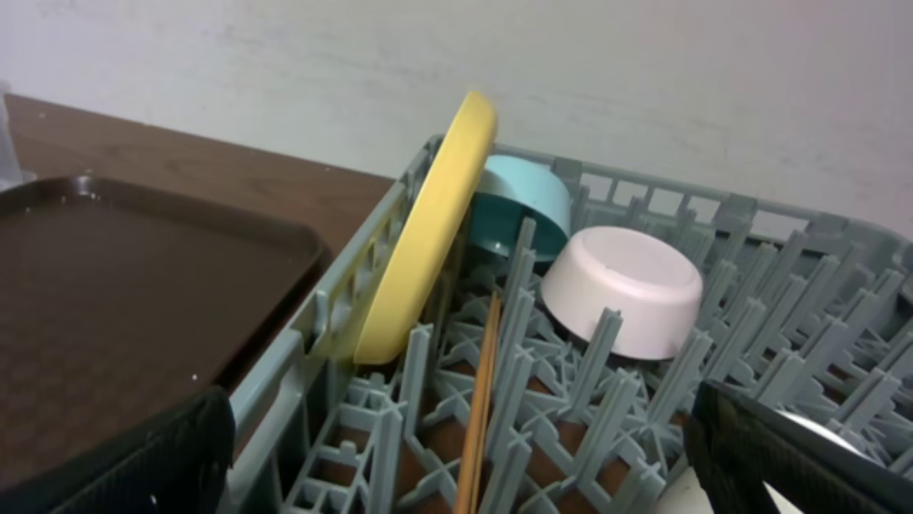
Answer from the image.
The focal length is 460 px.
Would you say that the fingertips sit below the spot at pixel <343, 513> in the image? No
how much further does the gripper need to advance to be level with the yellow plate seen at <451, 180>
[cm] About 15.4 centimeters
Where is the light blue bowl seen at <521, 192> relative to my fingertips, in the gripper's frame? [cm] 5.1 centimeters to the right, 3.2 centimeters down, 27.1 centimeters forward
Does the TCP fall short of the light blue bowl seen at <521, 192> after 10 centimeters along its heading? Yes
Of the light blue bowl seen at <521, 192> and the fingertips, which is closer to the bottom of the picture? The fingertips
